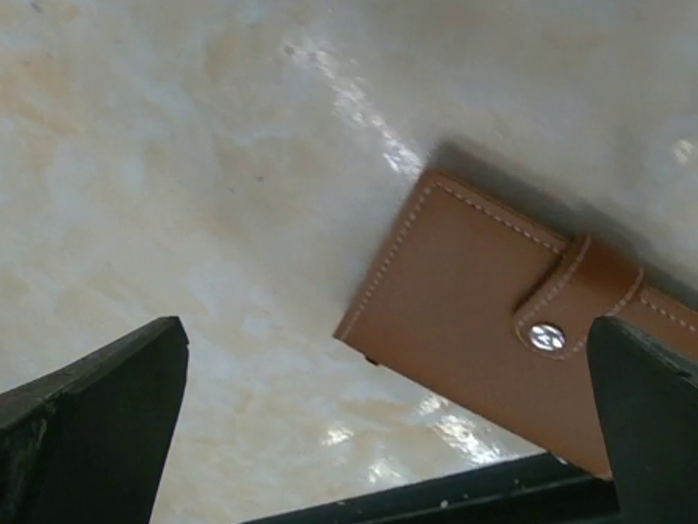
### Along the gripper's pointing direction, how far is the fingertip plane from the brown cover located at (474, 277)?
Something like 0.032 m.

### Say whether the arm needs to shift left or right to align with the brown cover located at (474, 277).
Right, as far as I can tell.

